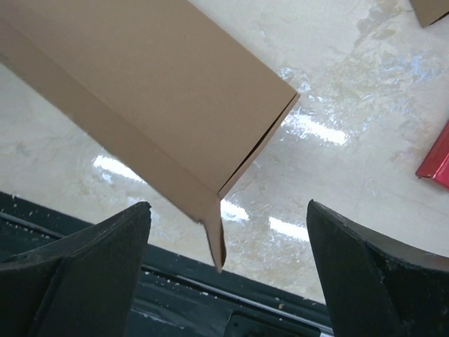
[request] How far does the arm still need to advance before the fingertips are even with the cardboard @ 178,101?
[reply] 17.0 centimetres.
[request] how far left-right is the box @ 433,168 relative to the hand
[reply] Right: 25.2 centimetres.
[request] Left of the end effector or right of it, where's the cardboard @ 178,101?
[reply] Left.
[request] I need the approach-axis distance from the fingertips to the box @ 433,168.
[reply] 13.7 centimetres.
